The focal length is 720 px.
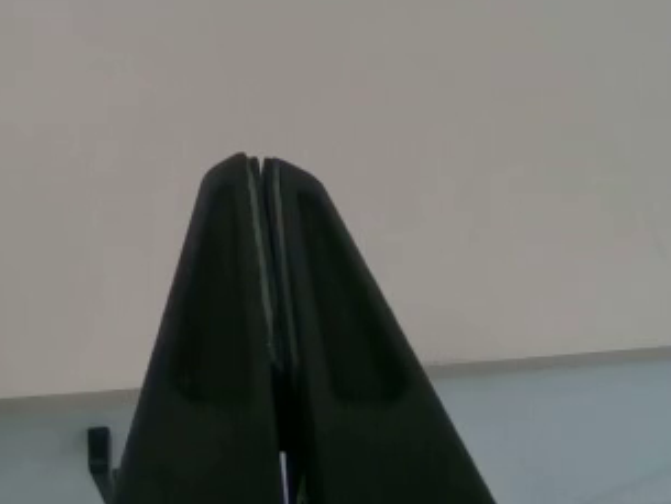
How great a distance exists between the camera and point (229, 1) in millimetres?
426

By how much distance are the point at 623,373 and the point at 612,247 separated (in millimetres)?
58

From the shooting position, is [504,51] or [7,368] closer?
[7,368]

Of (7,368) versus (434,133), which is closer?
(7,368)

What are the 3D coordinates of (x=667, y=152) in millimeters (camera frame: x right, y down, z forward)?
(168, -52, 404)

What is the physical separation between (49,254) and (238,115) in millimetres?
125

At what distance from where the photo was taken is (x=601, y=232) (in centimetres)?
37.2

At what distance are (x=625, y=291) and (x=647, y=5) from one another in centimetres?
21.0

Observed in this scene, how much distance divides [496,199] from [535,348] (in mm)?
78

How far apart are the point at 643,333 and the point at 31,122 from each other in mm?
308

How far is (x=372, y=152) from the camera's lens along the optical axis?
1.241 ft

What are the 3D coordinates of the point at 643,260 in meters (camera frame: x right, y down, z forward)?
(0.140, 0.003, 0.367)

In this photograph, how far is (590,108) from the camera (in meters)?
0.415

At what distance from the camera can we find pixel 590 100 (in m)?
0.418

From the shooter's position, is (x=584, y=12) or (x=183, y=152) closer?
(x=183, y=152)

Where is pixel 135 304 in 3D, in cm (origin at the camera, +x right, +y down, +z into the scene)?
(-8.9, 2.4, 31.4)

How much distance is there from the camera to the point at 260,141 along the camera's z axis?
371 millimetres

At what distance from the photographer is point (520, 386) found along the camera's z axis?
0.346 meters

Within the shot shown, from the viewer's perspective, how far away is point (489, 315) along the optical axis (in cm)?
34.0

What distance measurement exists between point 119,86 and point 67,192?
0.074 m

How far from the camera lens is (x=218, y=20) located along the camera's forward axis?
0.415 metres
